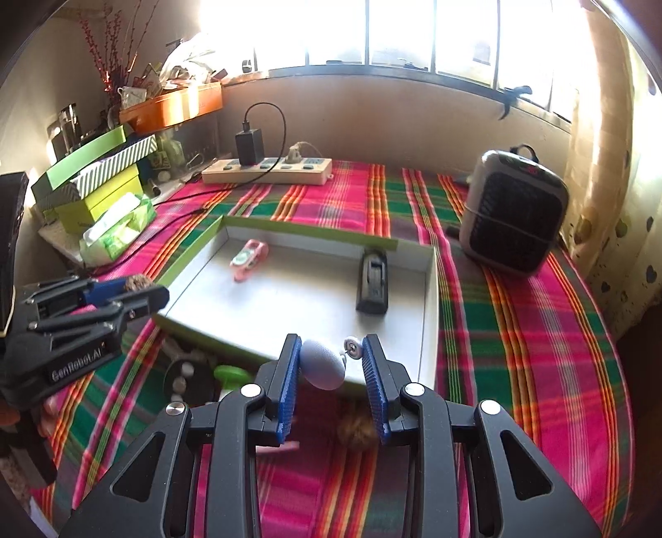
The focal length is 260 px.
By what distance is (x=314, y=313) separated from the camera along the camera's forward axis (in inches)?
8.54

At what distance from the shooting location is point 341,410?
0.158 meters

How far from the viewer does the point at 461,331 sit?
0.201 meters

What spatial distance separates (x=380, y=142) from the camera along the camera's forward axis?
490mm

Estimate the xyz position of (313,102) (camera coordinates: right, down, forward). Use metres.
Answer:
(-0.035, -0.390, 0.470)

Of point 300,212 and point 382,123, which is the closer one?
point 300,212

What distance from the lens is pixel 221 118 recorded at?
1.743 ft

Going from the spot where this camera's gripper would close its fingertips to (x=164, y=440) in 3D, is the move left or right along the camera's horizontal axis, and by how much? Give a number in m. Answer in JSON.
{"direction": "left", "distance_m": 0.047}

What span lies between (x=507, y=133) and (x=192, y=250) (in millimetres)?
597

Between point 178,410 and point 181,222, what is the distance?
0.347m

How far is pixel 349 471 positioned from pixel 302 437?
39mm

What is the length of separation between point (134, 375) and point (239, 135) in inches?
16.13

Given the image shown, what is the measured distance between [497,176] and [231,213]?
0.344 m

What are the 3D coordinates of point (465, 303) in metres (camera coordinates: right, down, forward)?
(0.134, 0.025, 0.224)

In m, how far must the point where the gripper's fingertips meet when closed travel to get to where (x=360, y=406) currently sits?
0.064

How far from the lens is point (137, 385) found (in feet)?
0.525

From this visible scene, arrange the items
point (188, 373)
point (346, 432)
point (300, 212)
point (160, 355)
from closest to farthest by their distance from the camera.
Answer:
point (346, 432), point (188, 373), point (160, 355), point (300, 212)

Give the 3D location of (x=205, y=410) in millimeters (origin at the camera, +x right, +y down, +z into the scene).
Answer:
(-41, 44, 69)

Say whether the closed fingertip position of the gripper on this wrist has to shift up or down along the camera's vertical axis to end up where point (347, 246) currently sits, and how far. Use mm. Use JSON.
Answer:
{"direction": "up", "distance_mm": 68}

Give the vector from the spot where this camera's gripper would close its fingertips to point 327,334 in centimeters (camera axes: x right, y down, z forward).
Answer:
(-0.3, 0.9, 7.3)

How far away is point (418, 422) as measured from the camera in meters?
0.065

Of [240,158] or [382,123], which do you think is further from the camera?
[382,123]

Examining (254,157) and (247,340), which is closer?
(247,340)

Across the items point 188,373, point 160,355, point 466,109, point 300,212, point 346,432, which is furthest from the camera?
point 466,109

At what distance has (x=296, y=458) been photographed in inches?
5.27

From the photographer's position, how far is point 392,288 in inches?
9.25

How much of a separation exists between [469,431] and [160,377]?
0.718ft
